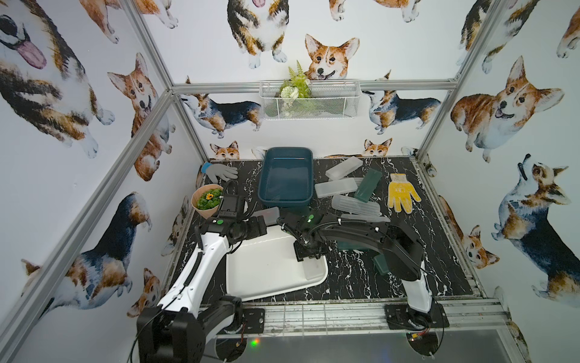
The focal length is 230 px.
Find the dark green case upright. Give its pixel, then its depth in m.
(369, 186), 1.078 m
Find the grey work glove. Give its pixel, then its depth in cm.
(215, 171), 118.5 cm
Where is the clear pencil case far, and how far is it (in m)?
(337, 171), 1.139 m
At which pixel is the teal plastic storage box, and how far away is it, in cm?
(286, 176), 115.9 cm
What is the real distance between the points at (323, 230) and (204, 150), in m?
0.91
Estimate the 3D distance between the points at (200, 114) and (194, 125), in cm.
7.6
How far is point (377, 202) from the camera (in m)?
1.05
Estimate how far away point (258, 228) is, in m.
0.74
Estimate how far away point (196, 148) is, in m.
1.16
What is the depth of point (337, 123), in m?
1.13
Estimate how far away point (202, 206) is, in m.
0.92
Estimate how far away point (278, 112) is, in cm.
90.6
